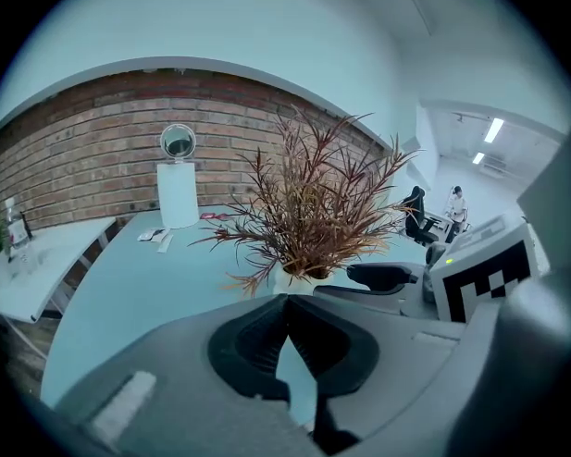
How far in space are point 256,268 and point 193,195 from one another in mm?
350

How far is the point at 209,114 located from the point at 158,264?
650mm

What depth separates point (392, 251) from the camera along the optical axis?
433mm

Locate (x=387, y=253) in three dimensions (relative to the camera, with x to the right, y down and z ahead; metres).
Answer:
(0.348, 0.084, 0.413)

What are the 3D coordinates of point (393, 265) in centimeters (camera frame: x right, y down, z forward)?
(13.5, 4.7, 14.6)

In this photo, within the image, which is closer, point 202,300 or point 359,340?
point 359,340

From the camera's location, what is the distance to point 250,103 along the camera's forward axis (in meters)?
0.546

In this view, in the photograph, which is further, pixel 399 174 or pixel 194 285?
pixel 399 174

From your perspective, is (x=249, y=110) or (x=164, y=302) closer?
(x=164, y=302)

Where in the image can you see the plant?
(310,211)

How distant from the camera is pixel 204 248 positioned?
0.333m

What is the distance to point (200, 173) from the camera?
1.884 ft

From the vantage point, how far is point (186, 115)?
1.421 feet

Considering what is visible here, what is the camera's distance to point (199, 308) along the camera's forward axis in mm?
183

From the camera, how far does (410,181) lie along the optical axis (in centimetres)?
204.8

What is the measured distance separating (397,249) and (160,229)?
0.846 metres

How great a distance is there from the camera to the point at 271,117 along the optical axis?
2.073 feet

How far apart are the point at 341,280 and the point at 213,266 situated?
0.916ft
